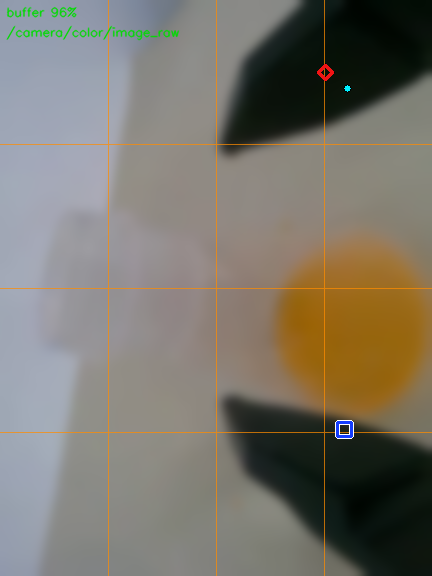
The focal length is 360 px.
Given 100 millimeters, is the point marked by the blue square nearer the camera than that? yes
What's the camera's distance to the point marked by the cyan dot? 70 millimeters
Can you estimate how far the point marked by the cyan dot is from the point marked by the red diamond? 7 millimeters
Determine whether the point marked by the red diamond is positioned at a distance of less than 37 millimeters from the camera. no
